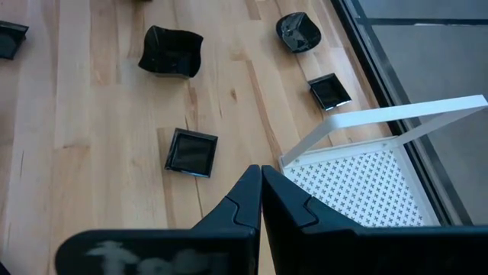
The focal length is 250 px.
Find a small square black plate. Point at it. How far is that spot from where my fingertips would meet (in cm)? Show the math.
Where the fingertips would meet: at (266, 178), depth ≈ 10.9 cm
Small square black plate: at (194, 145), depth ≈ 35.6 cm
Ahead = object depth - fingertip depth = 35.6 - 10.9 = 24.7 cm
Right of the fingertips ≈ -8.0 cm
Down from the fingertips ≈ -0.5 cm
Total distance = √(ahead² + right² + down²) = √(24.7² + (-8.0)² + (-0.5)²) = 26.0 cm
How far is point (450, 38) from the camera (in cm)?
201.9
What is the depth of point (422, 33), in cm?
197.9
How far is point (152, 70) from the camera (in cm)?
37.1
